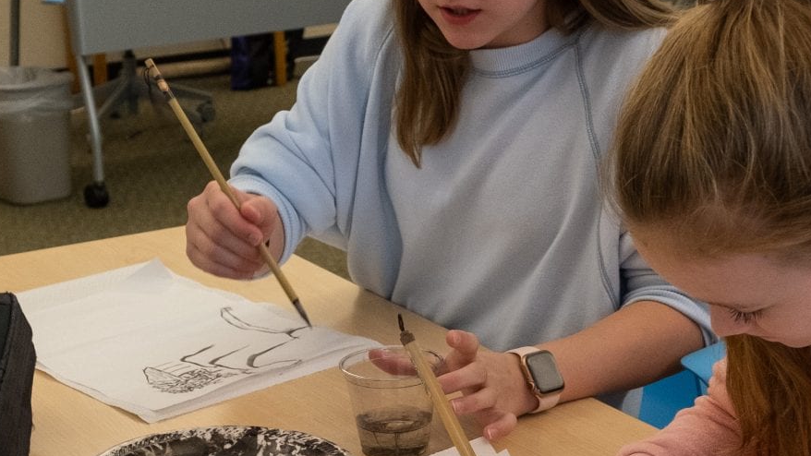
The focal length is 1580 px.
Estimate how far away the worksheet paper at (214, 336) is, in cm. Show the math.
Edges: (19, 294), (376, 342)
Real span ≈ 34.6 cm
Span in the image = sqrt((376 - 19)^2 + (342 - 294)^2) = 360 px
Distance from the camera = focal length * real span / span in the image = 1580 * 34.6 / 360 = 151.9 cm
